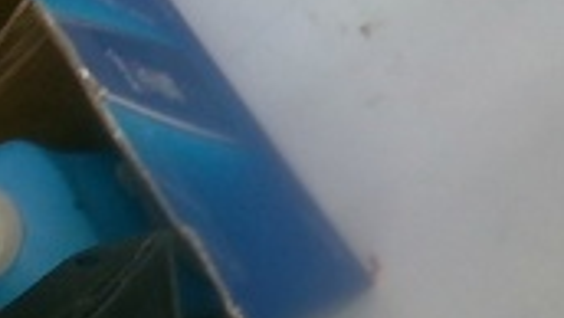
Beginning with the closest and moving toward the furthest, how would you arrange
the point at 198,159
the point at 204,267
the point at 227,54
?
the point at 204,267 → the point at 198,159 → the point at 227,54

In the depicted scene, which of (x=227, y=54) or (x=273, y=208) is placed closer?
(x=273, y=208)

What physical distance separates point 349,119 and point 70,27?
168 mm

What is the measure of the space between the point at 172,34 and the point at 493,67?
176 mm

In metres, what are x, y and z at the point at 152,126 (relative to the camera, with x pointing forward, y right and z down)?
(0.303, -0.050, -0.013)

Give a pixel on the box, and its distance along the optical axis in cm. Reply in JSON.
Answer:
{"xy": [231, 188], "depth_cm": 32.8}

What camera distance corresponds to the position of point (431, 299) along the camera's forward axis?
1.287ft

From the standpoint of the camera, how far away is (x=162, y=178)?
0.278 meters

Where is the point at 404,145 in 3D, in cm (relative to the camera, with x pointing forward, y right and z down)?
(40.3, 7.1, -0.8)

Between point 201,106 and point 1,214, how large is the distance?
128 millimetres

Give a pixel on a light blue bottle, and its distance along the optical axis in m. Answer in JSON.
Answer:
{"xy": [40, 201], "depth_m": 0.277}

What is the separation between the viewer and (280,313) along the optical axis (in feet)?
0.924

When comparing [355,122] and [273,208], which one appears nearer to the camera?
[273,208]

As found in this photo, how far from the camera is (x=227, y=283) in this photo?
0.263 metres

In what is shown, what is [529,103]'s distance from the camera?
0.380 meters

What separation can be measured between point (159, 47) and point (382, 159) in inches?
5.19

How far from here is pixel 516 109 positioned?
38.2cm

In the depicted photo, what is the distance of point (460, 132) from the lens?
0.392 metres

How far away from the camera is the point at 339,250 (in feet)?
1.280
